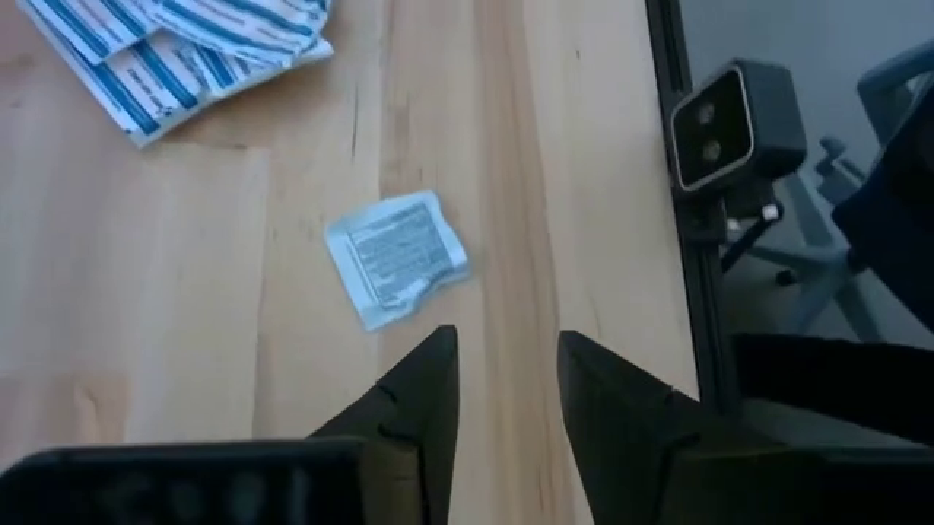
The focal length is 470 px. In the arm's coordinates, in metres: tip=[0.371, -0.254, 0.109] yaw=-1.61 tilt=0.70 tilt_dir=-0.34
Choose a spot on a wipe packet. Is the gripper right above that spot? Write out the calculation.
Wipe packet: pixel (394, 245)
Where the gripper would land: (442, 380)
Offset right in the picture ~ -0.022 m
Offset up in the picture ~ 0.055 m
Picture right, in the arm's axes = (cos(yaw), sin(yaw)) = (cos(-1.61), sin(-1.61)) = (-0.039, -0.999)
Picture up, in the arm's axes = (-sin(yaw), cos(yaw)) = (0.999, -0.039)
Move = offset right * picture right + offset up * picture up = -0.022 * (-0.039, -0.999) + 0.055 * (0.999, -0.039) = (0.056, 0.020) m
New position = tip + move = (0.371, -0.254) + (0.056, 0.020) = (0.427, -0.234) m
Distance to move = sqrt(0.056**2 + 0.020**2) = 0.059 m
Lined up (within 0.02 m)? 0.059 >= 0.02, so no
